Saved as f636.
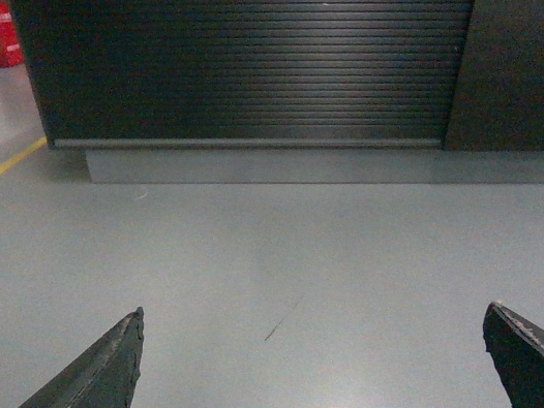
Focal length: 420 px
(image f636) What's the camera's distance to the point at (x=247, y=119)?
1.34 m

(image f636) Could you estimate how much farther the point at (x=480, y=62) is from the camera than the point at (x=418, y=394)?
0.49 m

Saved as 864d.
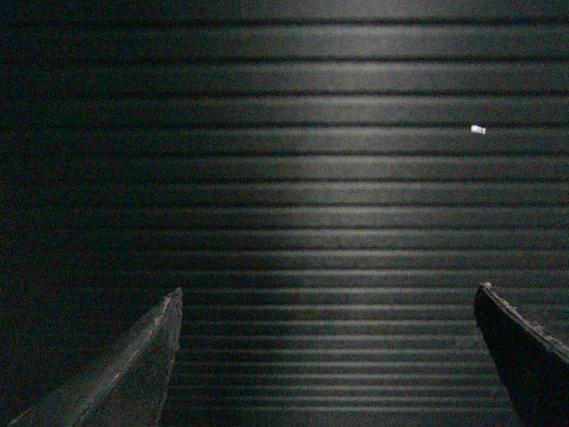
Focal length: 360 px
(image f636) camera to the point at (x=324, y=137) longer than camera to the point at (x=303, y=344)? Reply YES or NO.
YES

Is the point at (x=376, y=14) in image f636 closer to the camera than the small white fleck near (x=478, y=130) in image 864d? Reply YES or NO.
NO

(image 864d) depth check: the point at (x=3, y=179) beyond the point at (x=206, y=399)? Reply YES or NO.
NO

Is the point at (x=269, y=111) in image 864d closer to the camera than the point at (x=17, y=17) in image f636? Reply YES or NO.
YES

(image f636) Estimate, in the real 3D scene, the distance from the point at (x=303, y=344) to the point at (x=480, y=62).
0.96 m

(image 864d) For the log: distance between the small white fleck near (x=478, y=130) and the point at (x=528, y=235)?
0.11 m

